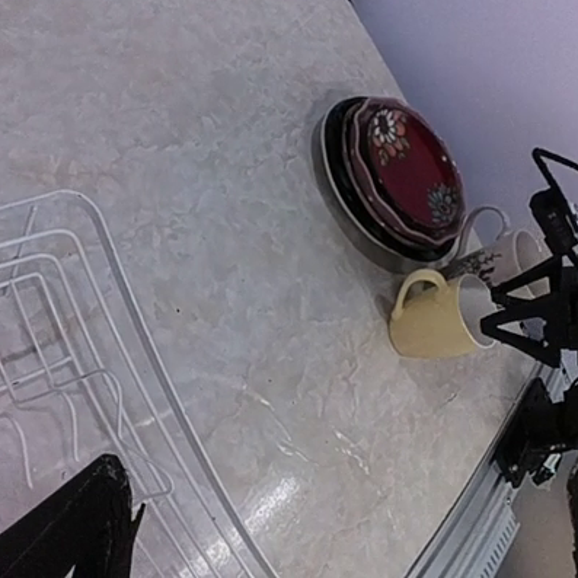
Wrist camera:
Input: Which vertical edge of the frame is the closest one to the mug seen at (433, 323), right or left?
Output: right
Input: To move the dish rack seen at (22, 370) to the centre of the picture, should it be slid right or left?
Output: right
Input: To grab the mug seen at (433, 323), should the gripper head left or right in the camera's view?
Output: right
